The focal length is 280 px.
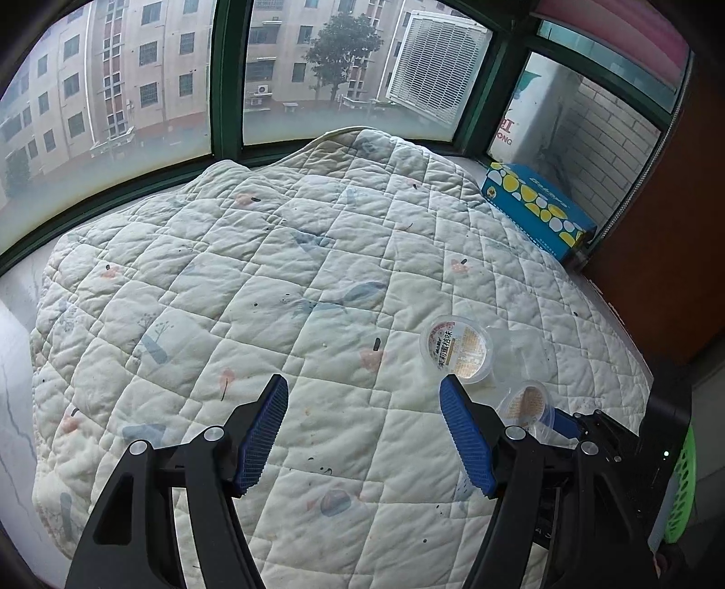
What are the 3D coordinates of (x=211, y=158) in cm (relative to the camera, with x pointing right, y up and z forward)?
(-26.4, 26.4, 38.7)

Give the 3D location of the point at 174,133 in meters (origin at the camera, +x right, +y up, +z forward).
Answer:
(-0.313, 0.292, 0.318)

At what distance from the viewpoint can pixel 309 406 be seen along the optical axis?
8.15 inches

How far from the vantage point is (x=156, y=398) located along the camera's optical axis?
0.176 metres

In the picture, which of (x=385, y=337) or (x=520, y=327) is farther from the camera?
(x=520, y=327)

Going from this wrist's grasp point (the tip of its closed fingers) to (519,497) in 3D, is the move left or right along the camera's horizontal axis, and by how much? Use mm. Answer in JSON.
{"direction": "right", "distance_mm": 37}

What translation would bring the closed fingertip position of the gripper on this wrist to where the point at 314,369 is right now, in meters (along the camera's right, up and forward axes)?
(-0.040, -0.016, 0.096)

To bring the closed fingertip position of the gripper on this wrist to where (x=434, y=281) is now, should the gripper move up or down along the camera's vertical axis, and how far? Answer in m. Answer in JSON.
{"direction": "up", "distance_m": 0.066}

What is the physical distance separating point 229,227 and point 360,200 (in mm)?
188

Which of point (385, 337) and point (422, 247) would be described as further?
point (422, 247)

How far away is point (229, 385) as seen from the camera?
0.661ft

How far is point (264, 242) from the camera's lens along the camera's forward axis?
300 millimetres

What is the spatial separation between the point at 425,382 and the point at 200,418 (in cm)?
19.3

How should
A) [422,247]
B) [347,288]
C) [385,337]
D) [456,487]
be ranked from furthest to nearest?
[422,247]
[347,288]
[385,337]
[456,487]

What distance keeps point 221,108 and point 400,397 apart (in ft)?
1.564

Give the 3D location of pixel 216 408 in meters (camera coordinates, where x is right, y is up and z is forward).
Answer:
(-0.114, -0.079, 0.188)

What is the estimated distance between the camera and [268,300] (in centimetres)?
25.7

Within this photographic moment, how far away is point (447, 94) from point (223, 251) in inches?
25.09

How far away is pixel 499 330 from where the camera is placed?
0.291m

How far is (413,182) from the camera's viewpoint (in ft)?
1.477

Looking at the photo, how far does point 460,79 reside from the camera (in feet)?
1.600

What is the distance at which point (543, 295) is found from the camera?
1.148ft

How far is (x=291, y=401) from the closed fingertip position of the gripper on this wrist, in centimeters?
10.1

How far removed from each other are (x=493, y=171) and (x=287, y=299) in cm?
45.4

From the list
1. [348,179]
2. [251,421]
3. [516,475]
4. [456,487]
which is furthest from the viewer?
[348,179]

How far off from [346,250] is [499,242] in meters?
0.252
